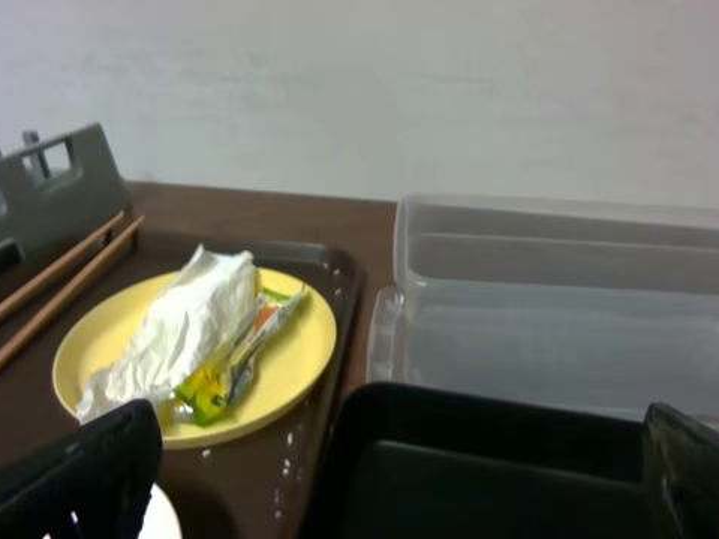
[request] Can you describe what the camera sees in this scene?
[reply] A dark tray on a brown surface holds a yellow plate with a crumpled white tissue and a colourful wrapper, with a pair of chopsticks and a grey item with cut-out openings to the left. On the right are a clear, empty container and a black bin, with a plain pale wall behind. Dark gripper fingers show at the lower corners.
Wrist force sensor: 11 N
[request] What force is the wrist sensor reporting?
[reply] 11 N
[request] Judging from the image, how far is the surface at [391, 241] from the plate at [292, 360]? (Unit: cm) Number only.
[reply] 20.9
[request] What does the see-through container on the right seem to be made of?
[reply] Clear plastic
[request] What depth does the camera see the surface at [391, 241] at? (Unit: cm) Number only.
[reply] 52.0
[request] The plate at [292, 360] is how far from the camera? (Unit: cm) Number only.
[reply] 35.1
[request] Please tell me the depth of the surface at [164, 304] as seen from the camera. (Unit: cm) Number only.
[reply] 37.5
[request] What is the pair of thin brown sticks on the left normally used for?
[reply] Picking up food
